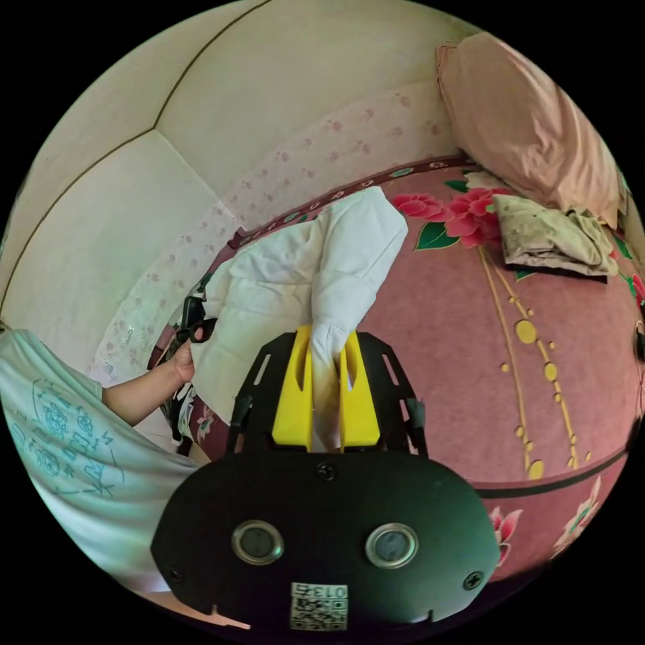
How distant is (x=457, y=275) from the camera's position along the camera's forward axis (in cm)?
40.2

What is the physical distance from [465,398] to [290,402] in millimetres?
338

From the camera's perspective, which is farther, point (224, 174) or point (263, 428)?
point (224, 174)

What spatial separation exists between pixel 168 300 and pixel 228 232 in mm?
992

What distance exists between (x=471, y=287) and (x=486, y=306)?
0.07 meters

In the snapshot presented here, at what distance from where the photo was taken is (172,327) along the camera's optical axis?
60.44 inches

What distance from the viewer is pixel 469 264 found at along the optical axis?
395 mm

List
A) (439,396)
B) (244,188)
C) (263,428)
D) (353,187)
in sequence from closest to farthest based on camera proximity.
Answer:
1. (263,428)
2. (439,396)
3. (353,187)
4. (244,188)

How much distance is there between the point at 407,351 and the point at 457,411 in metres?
0.16

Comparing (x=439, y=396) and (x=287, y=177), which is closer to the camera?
(x=439, y=396)

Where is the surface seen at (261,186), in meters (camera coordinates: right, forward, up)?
(-0.612, 1.476, 1.377)

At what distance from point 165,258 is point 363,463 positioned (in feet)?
7.16

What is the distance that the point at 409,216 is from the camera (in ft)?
2.10

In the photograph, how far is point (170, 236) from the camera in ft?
4.53

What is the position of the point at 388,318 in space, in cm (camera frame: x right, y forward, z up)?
(15.4, 43.9, 2.5)

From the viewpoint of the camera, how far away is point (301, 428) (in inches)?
2.47

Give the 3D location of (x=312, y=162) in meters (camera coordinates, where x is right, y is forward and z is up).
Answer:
(-0.099, 1.202, 1.356)

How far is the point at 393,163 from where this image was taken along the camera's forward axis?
1.04 m

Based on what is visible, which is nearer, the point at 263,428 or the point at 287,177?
the point at 263,428

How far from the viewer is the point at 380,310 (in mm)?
465

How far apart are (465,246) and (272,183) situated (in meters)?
1.75

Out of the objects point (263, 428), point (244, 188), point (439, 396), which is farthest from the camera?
point (244, 188)

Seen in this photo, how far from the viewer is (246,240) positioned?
6.174ft
